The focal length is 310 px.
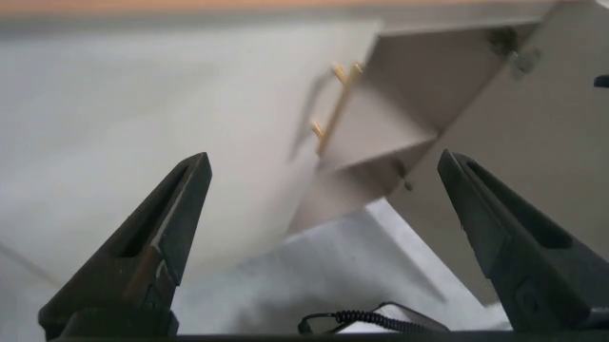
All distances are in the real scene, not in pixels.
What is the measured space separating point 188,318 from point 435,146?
733mm

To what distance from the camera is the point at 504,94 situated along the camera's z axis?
0.601 m

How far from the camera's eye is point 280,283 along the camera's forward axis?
2.786 ft

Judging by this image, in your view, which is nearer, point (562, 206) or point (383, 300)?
point (562, 206)

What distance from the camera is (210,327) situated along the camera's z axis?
0.744 metres

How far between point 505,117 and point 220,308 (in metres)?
0.774

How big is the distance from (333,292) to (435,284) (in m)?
0.336

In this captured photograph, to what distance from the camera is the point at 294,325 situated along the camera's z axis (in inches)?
31.41

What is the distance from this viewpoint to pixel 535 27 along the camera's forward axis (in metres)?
0.530

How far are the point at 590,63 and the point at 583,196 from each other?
0.230 m

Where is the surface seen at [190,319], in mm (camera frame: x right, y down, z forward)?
(-272, 345, 741)

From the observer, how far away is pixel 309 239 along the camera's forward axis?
949mm

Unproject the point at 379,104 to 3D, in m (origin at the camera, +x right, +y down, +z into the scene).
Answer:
(0.179, -0.170, 0.742)

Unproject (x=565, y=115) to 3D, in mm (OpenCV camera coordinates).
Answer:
(456, -106, 537)

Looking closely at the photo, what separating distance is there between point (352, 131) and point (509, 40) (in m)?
0.332

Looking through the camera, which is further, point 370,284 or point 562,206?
point 370,284

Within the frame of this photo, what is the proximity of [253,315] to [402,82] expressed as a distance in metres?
0.710

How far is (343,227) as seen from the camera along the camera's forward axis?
100.4cm

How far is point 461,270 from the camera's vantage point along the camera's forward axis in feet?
2.833

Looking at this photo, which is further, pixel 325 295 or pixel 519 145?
pixel 325 295

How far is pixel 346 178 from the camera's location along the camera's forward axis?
101.7 centimetres
